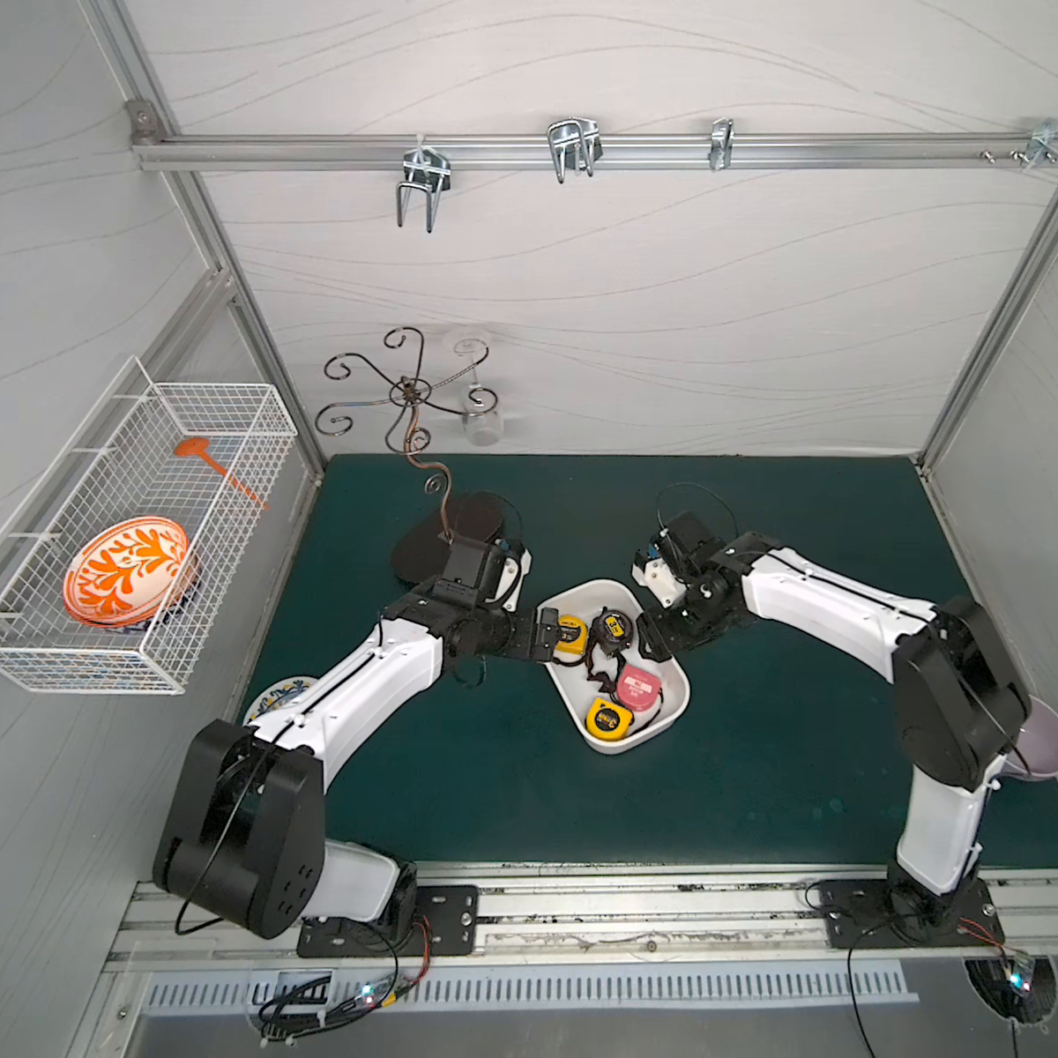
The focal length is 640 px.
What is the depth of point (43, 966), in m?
0.64
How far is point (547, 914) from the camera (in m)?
0.76
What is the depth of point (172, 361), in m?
0.80
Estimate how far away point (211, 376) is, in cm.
94.0
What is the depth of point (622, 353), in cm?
110.2
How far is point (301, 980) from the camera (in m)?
0.73
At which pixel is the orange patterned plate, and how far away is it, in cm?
(122, 576), 64.5 cm
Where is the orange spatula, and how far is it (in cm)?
(197, 448), 79.5 cm
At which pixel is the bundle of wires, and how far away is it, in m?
(394, 980), 0.668 m
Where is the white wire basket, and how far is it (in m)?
(120, 565), 0.646 m
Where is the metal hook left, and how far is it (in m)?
(427, 168), 0.796 m
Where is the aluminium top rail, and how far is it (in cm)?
(561, 151), 77.6 cm
